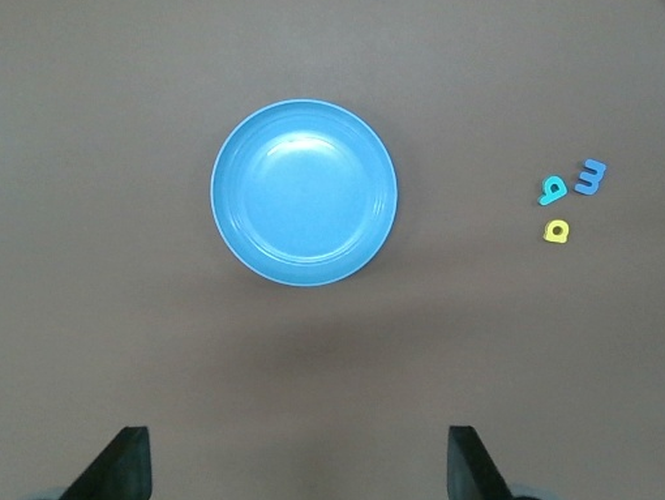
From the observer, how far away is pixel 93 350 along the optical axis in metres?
0.591

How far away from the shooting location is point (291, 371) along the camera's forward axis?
0.595m

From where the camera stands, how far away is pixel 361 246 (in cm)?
55.0

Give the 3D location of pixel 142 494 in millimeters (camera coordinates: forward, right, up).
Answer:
(144, -54, -70)

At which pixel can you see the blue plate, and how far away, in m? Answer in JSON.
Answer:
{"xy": [304, 192], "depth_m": 0.548}

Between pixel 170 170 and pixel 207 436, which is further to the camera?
pixel 207 436

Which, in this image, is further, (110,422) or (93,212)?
(110,422)

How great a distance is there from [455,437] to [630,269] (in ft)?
1.719

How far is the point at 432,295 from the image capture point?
0.578 meters

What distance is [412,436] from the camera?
2.005 ft

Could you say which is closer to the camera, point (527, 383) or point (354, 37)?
point (354, 37)

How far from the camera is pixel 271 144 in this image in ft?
1.770

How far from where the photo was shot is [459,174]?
0.551 metres

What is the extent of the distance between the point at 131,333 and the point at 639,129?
0.612 meters

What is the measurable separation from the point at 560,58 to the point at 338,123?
9.59 inches

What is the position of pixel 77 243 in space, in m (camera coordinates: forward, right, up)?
(0.567, -0.287, 0.007)

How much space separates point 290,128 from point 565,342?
399 millimetres

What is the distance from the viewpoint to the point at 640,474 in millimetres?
620
